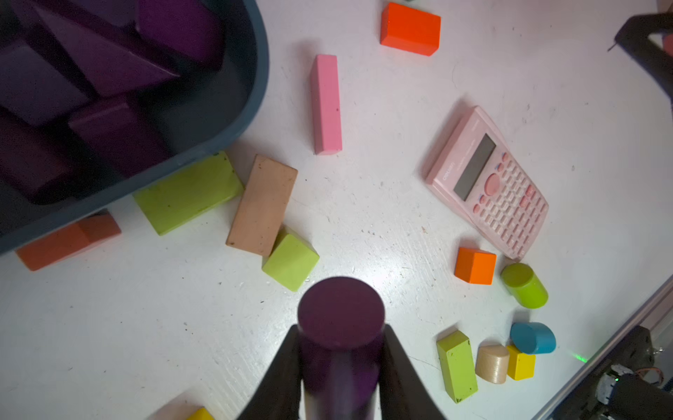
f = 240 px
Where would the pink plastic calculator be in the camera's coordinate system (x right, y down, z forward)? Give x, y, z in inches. [5.6, -0.8, 8.7]
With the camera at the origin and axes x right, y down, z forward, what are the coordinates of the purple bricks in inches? [-4.7, -2.7, 4.7]
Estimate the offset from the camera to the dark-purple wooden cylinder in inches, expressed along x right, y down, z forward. [0.0, 1.2, 2.8]
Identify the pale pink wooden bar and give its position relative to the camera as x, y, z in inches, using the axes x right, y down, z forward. [-0.3, -2.5, 6.3]
